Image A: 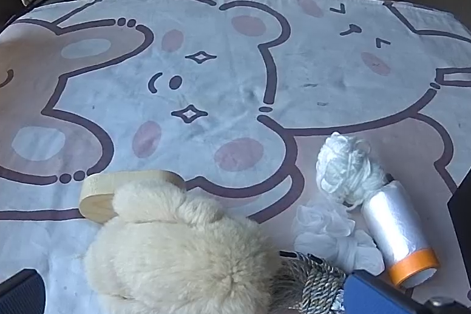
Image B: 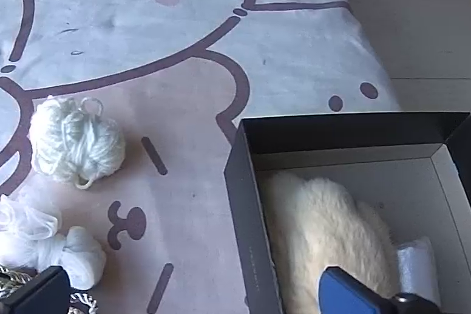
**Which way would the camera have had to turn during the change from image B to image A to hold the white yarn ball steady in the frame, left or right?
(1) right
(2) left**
(1) right

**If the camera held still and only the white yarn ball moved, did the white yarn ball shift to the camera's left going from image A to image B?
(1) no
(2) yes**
(2) yes

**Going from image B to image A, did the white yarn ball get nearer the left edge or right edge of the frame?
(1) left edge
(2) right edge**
(2) right edge

